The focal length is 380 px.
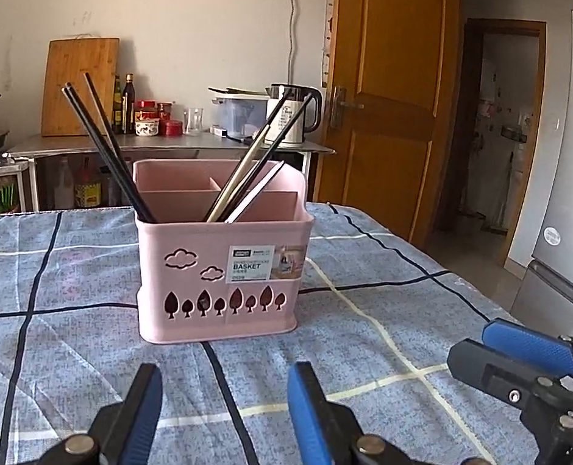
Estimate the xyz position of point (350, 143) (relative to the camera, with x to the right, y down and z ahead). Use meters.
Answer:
(0.288, -0.393, 1.622)

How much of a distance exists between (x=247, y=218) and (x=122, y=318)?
0.490 feet

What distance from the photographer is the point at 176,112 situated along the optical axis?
1589 millimetres

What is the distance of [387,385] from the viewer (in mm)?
287

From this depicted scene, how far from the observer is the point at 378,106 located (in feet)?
5.300

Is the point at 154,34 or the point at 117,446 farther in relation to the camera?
the point at 154,34

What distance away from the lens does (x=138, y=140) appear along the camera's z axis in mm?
1339

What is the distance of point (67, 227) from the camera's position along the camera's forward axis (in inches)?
19.43

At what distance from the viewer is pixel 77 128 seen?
1346 millimetres

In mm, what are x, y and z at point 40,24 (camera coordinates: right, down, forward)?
(-990, -950, 1177)

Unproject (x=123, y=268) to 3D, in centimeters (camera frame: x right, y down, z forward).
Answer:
(-18.7, 4.0, 40.2)

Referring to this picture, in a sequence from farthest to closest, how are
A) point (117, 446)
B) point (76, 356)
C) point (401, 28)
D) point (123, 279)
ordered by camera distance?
point (401, 28), point (123, 279), point (76, 356), point (117, 446)

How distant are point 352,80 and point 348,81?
0.060 ft

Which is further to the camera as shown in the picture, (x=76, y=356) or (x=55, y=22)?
(x=55, y=22)

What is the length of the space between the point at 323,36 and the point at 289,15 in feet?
0.693

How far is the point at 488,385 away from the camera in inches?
5.21

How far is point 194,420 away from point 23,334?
178 millimetres

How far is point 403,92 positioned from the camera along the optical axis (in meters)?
1.648

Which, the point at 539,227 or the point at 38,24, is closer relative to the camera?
the point at 38,24

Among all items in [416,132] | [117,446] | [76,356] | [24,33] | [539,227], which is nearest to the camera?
[117,446]

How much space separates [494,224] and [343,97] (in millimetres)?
3000

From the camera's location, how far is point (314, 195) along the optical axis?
165.5cm

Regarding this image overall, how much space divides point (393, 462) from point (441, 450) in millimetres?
211
